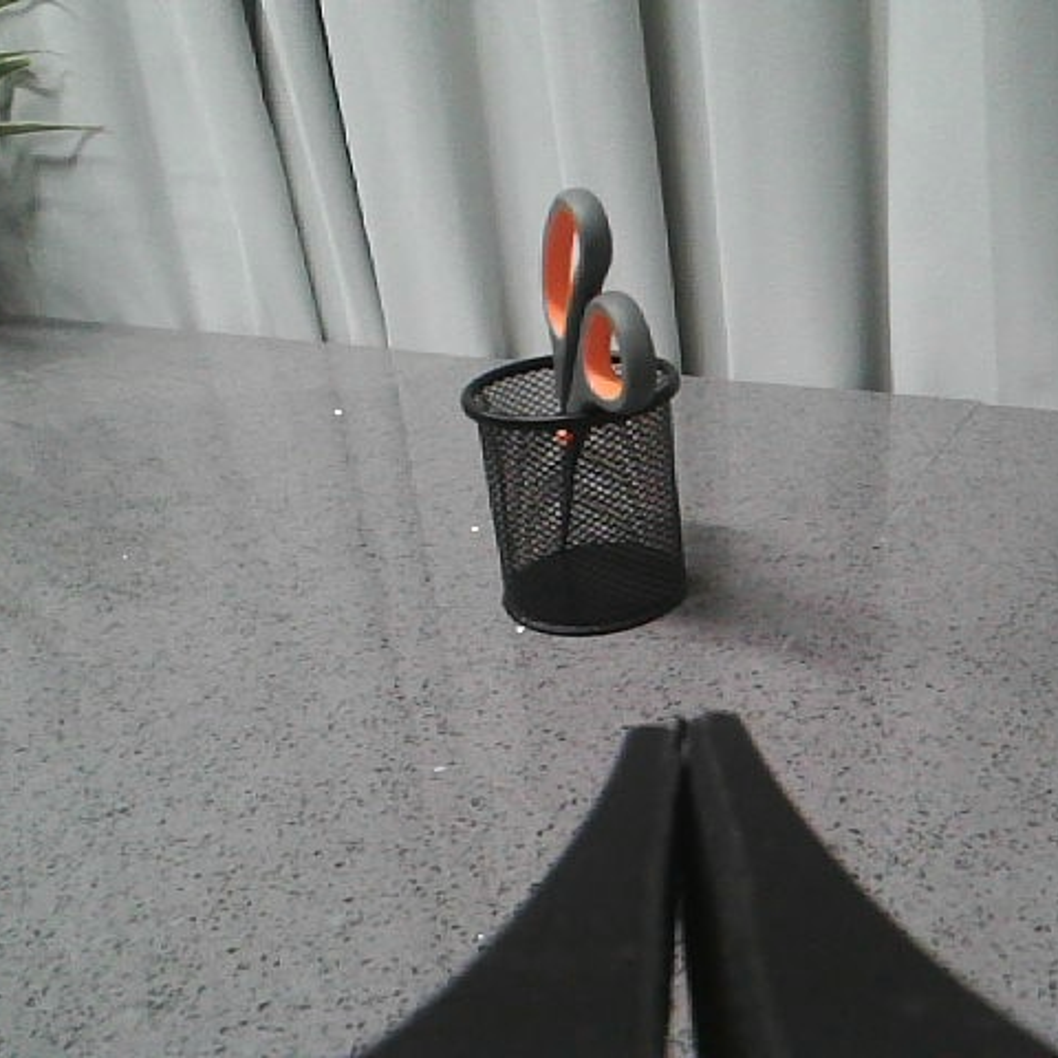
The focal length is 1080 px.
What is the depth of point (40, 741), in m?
0.40
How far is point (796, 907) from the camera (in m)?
0.08
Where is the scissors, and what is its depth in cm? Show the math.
Pixel: (605, 358)
Endpoints: (576, 187), (612, 414)
Apparent span = √((612 - 576)² + (414 - 187)²) = 230 px
Actual span ≈ 7.7 cm
Distance = focal length × actual span / apparent span = 1080 × 7.7 / 230 = 36.2 cm
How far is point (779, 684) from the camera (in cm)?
40.2
